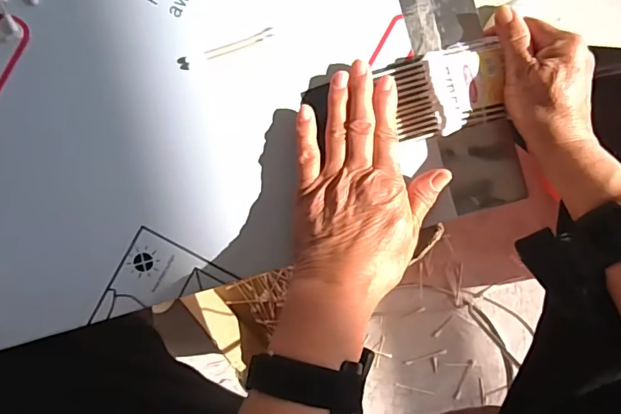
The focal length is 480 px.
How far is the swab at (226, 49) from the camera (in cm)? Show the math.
Edges: (178, 65), (275, 32)
Real size ≈ 7.6 cm
Size in the image = √((275 − 178)² + (65 − 32)²) = 102 px
Depth = focal length × real size ÷ size in the image = 480 × 7.6 ÷ 102 = 35.8 cm
